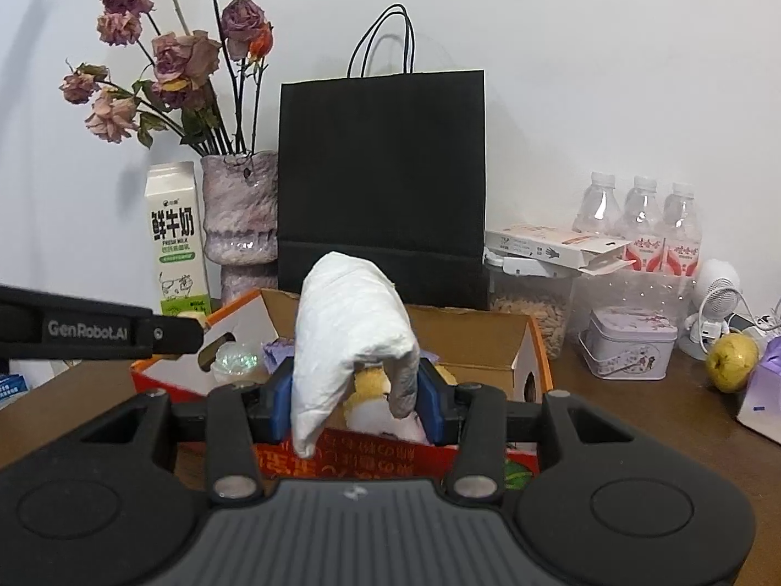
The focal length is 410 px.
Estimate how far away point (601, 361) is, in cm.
38.1
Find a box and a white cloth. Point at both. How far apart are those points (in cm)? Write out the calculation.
Box: at (589, 254), depth: about 36.0 cm
White cloth: at (351, 311), depth: about 12.7 cm
Difference in the image plane: about 23.5 cm
Depth difference = 36.0 - 12.7 = 23.3 cm
Distance = sqrt(difference in the image plane^2 + depth difference^2) = sqrt(23.5^2 + 23.3^2) = 33.1 cm
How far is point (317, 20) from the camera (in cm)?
52.1
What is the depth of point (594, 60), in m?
0.417
